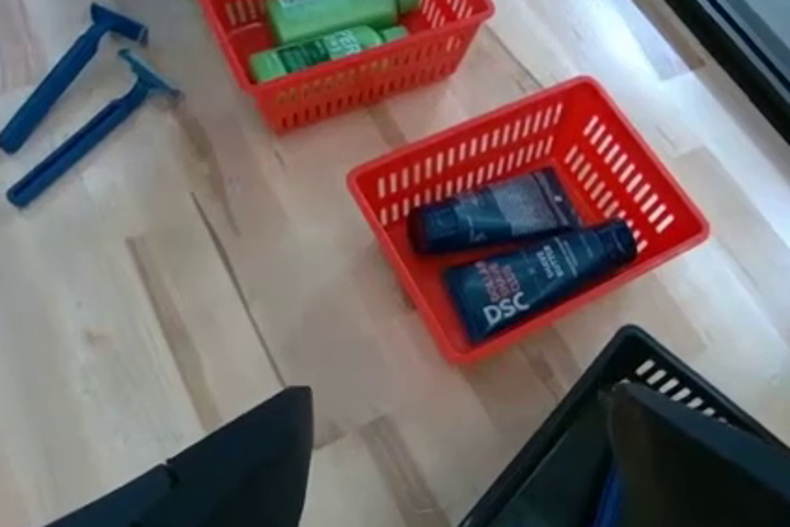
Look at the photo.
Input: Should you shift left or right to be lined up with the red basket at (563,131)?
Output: right
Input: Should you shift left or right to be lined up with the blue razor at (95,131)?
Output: left
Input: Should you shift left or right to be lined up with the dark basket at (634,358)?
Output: right
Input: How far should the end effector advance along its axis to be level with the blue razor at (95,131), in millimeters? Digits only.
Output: 274
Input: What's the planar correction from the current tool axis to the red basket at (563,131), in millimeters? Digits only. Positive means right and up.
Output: 74, 32
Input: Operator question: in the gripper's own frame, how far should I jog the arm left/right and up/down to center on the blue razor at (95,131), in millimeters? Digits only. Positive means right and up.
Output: -201, 33
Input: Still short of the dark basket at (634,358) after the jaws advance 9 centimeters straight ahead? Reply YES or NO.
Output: YES
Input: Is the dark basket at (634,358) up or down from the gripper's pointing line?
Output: down
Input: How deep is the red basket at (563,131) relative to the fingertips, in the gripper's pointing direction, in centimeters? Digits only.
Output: 27.6
